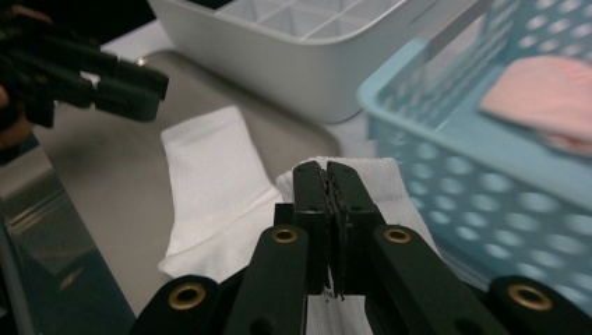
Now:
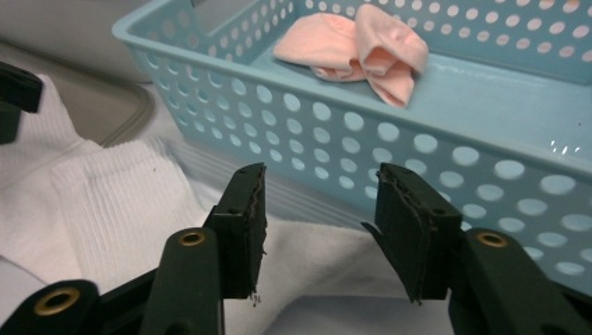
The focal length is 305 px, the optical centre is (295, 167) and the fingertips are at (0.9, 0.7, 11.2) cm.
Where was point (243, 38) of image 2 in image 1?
[453, 87]
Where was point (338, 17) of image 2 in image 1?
[574, 64]
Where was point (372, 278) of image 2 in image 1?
out of view
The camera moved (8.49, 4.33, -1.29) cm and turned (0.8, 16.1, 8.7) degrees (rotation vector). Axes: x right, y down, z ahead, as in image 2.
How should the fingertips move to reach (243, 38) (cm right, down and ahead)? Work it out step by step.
Same point in image 1: (453, 87)
Lens distortion: small
Without the rotation = (453, 87) rotated by (-0.8, -16.1, -8.7) degrees = (344, 84)
Shift in x = 344 - 243 = 101 px
Pixels from centre = 344 - 295 = 49 px
Depth = (focal length × move right - pixels from centre × move ahead) / shift = (305 × 8.49 - 49 × (-1.29)) / 101 = (2589.45 - (-63.21)) / 101 = 2652.66 / 101 = 26.3 cm
Right of the camera = (x - centre x) × depth / focal length = (243 - 295) × 26.3 / 305 = -4.5 cm
Down from the camera = (y - centre y) × depth / focal length = (38 - 167) × 26.3 / 305 = -11.1 cm
From the fingertips = (right, down, depth) - fingertips = (-4.5, -11.1, 26.3) - (0.9, 0.7, 11.2) = (-5.4, -11.8, 15.1) cm
Between the fingers? no
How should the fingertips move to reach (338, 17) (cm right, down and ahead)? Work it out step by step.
Same point in image 1: (574, 64)
Lens distortion: small
Without the rotation = (574, 64) rotated by (-0.8, -16.1, -8.7) degrees = (431, 58)
Shift in x = 431 - 338 = 93 px
Pixels from centre = 431 - 295 = 136 px
Depth = (focal length × move right - pixels from centre × move ahead) / shift = (305 × 8.49 - 136 × (-1.29)) / 93 = (2589.45 - (-175.44)) / 93 = 2764.89 / 93 = 29.7 cm
Right of the camera ≈ 4.3 cm
Down from the camera ≈ -14.8 cm
From the fingertips = (right, down, depth) - fingertips = (4.3, -14.8, 29.7) - (0.9, 0.7, 11.2) = (3.4, -15.5, 18.5) cm
Between the fingers? no
